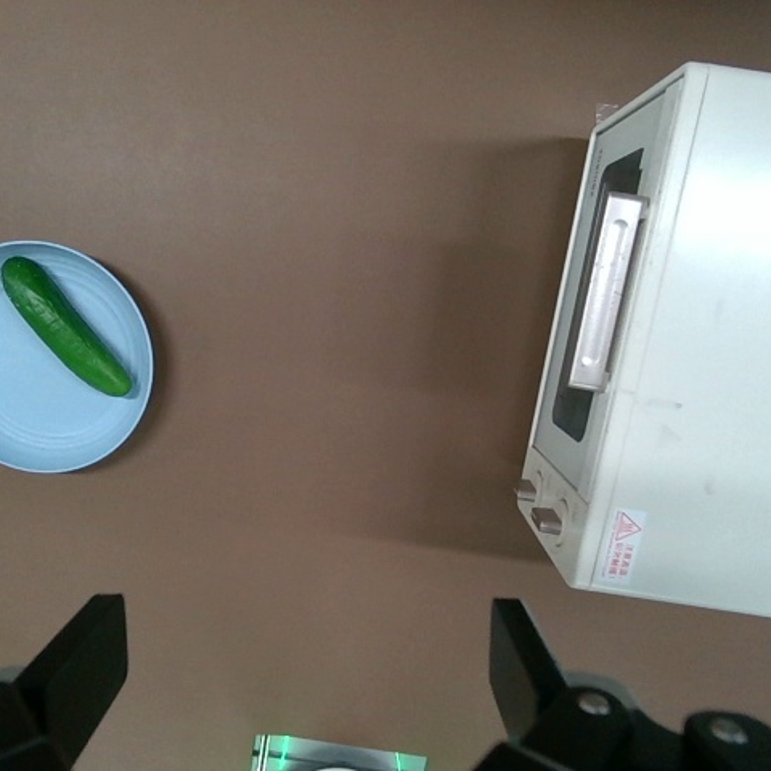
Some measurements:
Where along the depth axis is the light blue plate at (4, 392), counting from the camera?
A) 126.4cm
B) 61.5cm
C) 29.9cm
B
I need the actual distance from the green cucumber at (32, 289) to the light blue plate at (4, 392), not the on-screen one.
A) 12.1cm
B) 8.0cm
A
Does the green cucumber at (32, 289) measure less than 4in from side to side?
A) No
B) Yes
B
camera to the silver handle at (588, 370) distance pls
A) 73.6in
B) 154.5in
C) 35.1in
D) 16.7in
D
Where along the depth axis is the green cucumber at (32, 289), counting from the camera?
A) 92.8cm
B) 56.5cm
B
